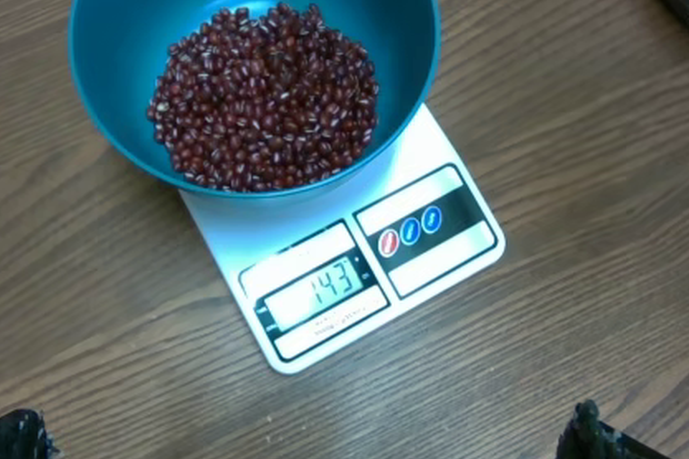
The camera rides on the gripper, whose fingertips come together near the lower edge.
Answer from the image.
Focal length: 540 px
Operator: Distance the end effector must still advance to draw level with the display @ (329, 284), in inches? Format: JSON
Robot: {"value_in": 7.5}
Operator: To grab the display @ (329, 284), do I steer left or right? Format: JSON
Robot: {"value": "right"}
